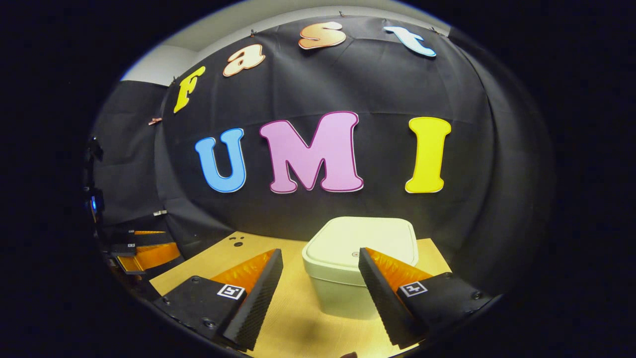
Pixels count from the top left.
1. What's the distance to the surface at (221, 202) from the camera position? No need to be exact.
70 cm
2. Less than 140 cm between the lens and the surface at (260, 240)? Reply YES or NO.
YES
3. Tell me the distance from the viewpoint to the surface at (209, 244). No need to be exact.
73 cm
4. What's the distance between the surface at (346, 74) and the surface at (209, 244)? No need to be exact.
116 cm
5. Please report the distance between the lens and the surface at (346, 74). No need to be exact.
41 cm
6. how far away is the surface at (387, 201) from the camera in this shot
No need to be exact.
53 cm
